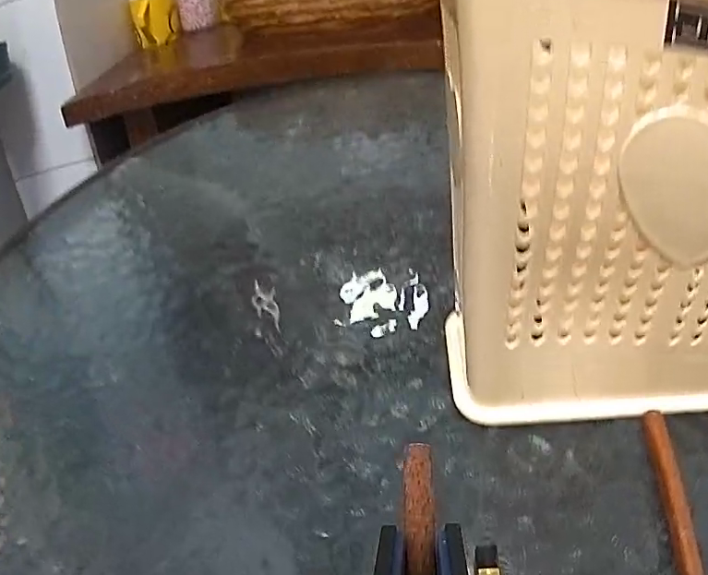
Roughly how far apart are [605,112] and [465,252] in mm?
58

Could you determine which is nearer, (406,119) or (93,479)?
(93,479)

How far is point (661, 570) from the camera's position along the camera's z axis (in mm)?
141

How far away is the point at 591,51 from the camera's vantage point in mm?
114

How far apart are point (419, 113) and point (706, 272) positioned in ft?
1.137

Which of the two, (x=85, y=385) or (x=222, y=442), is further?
(x=85, y=385)

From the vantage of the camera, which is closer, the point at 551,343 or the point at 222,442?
the point at 551,343

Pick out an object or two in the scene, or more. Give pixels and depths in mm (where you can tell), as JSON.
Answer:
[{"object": "glass table", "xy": [128, 420]}, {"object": "cream perforated utensil holder", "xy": [663, 189], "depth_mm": 133}]

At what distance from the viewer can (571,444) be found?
186mm

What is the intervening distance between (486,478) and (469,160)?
106 mm

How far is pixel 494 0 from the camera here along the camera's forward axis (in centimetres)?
10.9

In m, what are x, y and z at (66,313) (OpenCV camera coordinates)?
(-0.161, 0.008, 0.289)

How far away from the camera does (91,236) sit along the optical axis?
1.169 feet

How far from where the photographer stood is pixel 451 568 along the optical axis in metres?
0.094

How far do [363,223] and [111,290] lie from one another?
0.482 ft

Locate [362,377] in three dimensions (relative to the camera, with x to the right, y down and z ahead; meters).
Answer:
(0.003, 0.036, 0.224)

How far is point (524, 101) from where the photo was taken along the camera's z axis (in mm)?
123

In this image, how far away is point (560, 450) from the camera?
184 mm
